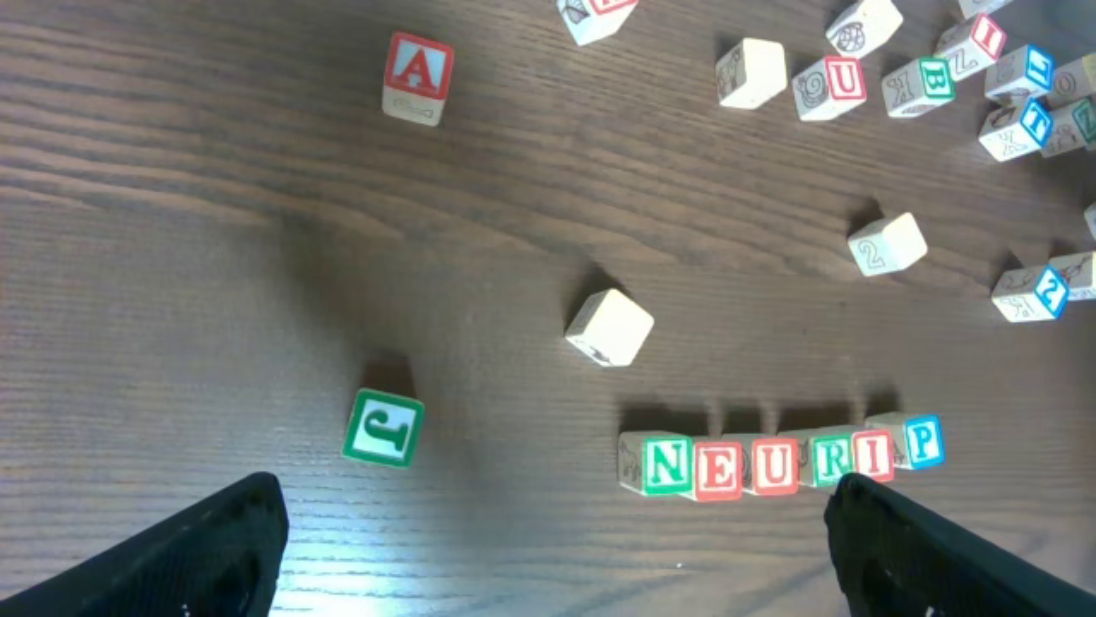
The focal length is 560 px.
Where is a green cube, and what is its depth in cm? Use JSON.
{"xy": [386, 419], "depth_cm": 24.8}
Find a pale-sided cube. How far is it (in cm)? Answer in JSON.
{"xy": [750, 69], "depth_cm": 33.4}
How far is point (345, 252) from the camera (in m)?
0.279
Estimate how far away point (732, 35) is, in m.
0.371
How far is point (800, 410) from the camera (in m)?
0.355
